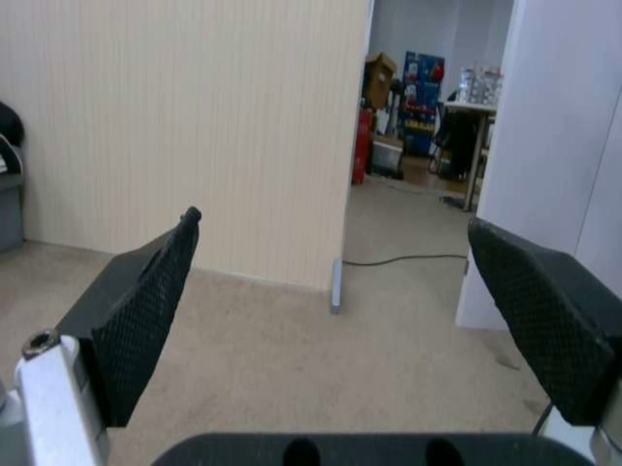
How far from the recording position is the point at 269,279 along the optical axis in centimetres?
120.3

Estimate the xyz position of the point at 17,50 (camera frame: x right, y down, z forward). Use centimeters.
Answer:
(-99.0, -46.6, 106.0)

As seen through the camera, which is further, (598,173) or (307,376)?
(598,173)

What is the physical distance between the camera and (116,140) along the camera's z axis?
3.653ft

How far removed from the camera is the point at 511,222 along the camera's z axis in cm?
105.0

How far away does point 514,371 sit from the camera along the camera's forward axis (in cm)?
94.3

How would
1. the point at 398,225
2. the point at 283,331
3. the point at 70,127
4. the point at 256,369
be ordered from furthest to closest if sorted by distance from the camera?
the point at 398,225 > the point at 70,127 > the point at 283,331 > the point at 256,369

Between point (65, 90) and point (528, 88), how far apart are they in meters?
1.520

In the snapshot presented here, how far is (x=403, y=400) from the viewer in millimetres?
784

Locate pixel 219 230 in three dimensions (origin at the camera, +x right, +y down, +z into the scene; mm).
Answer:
(-337, -11, 1170)

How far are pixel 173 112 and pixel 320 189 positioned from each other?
545 mm

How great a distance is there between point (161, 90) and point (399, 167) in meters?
3.168

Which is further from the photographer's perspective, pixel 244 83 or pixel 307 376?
pixel 244 83

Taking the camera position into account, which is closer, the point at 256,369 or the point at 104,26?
the point at 256,369

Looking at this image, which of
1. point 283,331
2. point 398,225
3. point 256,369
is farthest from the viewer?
point 398,225

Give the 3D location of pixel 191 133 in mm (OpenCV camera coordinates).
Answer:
(-419, -265, 1102)

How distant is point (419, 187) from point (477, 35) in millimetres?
3488

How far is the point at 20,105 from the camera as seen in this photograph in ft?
3.594

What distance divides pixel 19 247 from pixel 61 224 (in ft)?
0.491

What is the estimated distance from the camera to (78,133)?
3.645 feet

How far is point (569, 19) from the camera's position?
924 mm

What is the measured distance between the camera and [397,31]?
18.247 ft

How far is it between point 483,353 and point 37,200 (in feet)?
5.304
